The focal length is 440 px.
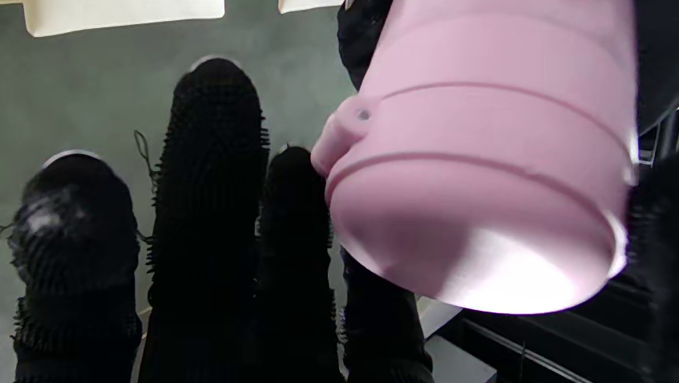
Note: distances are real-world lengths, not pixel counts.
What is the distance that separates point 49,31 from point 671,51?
0.597 m

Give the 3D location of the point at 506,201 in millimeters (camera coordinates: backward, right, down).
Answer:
(-85, 30, 2)

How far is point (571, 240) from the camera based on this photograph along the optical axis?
0.285 feet

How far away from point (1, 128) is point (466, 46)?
0.566m

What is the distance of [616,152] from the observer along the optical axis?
3.66 inches

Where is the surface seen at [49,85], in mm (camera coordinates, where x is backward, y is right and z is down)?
(-505, -370, -135)

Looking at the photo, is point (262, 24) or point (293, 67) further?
point (293, 67)

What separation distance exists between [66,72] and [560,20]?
0.595m

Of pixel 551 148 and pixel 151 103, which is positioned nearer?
pixel 551 148

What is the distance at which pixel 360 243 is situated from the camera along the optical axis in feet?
0.350

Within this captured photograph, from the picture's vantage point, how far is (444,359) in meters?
2.642

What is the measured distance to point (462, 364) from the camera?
2.611m

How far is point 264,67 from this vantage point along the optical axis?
0.784 m

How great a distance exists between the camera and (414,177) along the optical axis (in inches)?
3.56

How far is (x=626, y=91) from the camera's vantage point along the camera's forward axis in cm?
10.3

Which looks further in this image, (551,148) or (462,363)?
(462,363)

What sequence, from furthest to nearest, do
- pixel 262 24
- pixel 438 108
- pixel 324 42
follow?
pixel 324 42, pixel 262 24, pixel 438 108

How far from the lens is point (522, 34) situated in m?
0.099

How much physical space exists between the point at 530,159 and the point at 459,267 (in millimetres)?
28

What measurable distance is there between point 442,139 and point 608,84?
39mm

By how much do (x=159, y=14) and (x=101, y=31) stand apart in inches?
3.66

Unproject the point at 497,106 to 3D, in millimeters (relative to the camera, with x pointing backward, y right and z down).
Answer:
(-91, 31, -17)

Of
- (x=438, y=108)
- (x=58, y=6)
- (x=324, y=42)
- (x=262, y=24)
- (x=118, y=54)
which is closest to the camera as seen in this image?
(x=438, y=108)
